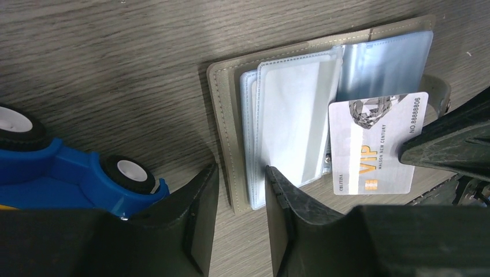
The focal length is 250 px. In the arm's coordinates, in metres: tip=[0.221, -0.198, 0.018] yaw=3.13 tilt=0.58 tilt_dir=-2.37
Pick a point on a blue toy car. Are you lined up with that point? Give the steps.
Blue toy car: pixel (55, 177)
Spot straight below the gripper: (236, 166)
Offset right in the picture: about -0.082 m
Offset up in the picture: about 0.027 m (measured parallel to the ground, though from here the point appears below the landing spot)
Picture right, in the arm's axes = (cos(yaw), sin(yaw)) = (cos(3.13), sin(3.13)) = (-1.000, 0.012)
Picture up, in the arm's axes = (-sin(yaw), cos(yaw)) = (-0.012, -1.000)
Move = offset right * picture right + offset up * picture up = -0.082 * (-1.000, 0.012) + 0.027 * (-0.012, -1.000) = (0.082, -0.028) m
Target = tip + move = (0.221, -0.198) + (0.082, -0.028) = (0.303, -0.226) m
Distance to move = sqrt(0.082^2 + (-0.028)^2) = 0.087 m
Lined up (within 0.02 m)? 0.087 >= 0.02, so no
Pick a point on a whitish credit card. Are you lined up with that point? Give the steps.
Whitish credit card: pixel (375, 123)
Spot straight below the gripper: (236, 166)
Offset right in the picture: about 0.087 m
Offset up in the picture: about 0.021 m
Picture right, in the arm's axes = (cos(yaw), sin(yaw)) = (cos(3.13), sin(3.13)) = (-1.000, 0.012)
Picture up, in the arm's axes = (-sin(yaw), cos(yaw)) = (-0.012, -1.000)
Move = offset right * picture right + offset up * picture up = 0.087 * (-1.000, 0.012) + 0.021 * (-0.012, -1.000) = (-0.087, -0.020) m
Target = tip + move = (0.221, -0.198) + (-0.087, -0.020) = (0.134, -0.218) m
Distance to move = sqrt((-0.087)^2 + (-0.020)^2) = 0.089 m
Lined up (within 0.02 m)? 0.089 >= 0.02, so no
